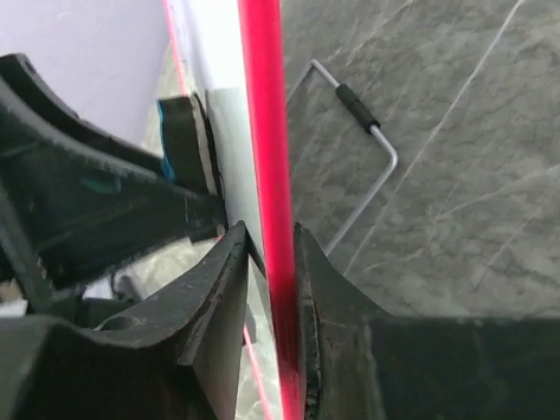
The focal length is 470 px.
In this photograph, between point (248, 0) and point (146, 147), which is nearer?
point (248, 0)

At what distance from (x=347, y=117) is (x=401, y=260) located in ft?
0.371

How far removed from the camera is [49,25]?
0.751m

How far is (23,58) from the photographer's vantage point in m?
0.220

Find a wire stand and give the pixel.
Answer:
(358, 107)

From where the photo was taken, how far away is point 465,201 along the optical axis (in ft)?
0.746

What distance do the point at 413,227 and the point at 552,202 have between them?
0.075 meters

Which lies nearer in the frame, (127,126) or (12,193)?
(12,193)

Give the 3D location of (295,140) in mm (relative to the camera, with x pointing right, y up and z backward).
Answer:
(13, 57, -376)

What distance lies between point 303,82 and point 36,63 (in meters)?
0.581

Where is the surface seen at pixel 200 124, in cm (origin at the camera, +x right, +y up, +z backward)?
(-3.5, 3.8, -20.7)

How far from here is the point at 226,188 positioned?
0.651 feet

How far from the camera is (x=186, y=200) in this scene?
8.41 inches

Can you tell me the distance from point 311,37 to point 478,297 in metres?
0.259

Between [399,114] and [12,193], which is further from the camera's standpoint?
[399,114]

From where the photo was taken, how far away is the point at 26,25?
737mm

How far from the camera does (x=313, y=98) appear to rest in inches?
14.34

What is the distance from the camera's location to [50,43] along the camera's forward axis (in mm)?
758
